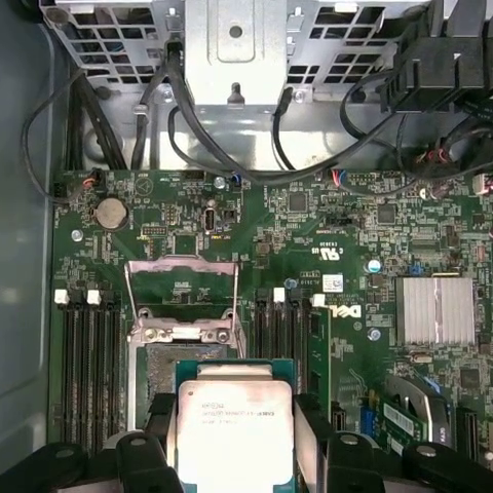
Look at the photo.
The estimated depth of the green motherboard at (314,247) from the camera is 26.7 cm.
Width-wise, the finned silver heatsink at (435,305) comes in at 4.7 cm.
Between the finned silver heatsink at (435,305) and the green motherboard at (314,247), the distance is 8.2 cm.
